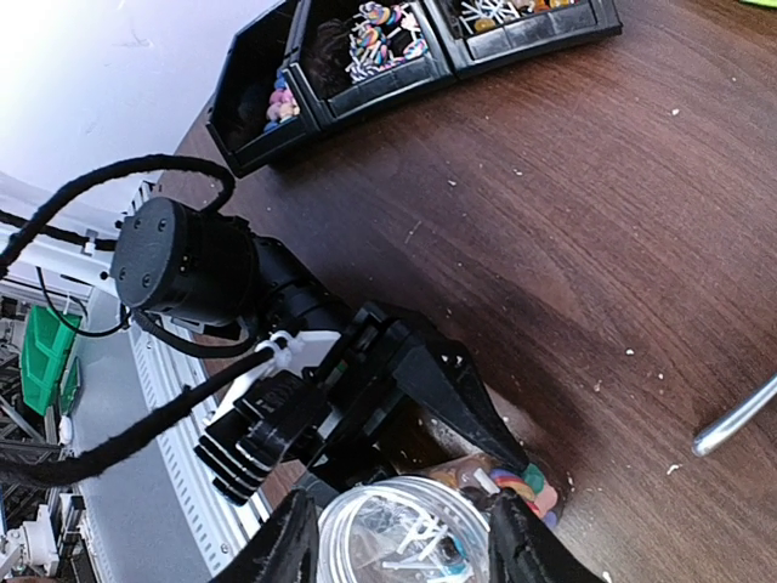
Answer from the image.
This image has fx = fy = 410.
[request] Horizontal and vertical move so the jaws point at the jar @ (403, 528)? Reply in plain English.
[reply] Approximately 1 mm to the right and 32 mm down.
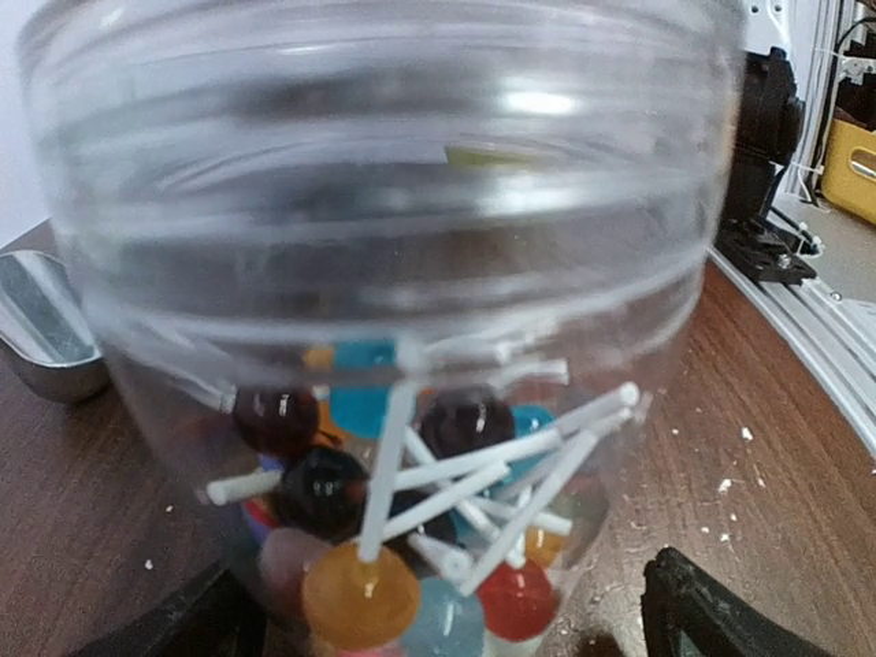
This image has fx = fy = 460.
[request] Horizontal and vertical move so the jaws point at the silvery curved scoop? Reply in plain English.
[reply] Approximately 184 mm to the left and 23 mm up.
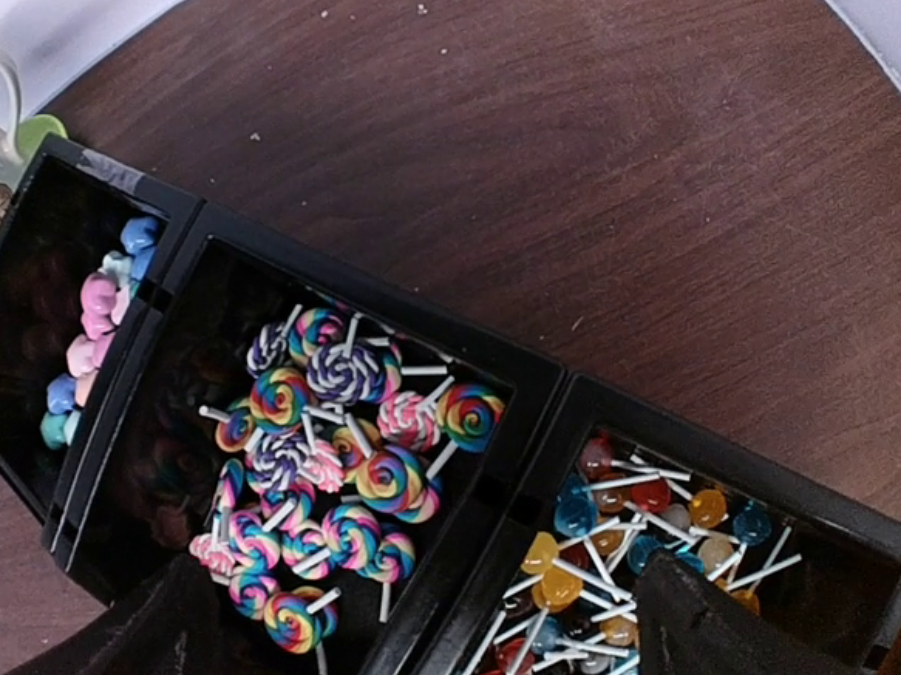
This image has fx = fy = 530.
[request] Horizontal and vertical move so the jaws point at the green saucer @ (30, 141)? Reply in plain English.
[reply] Approximately 264 mm to the left and 80 mm up.
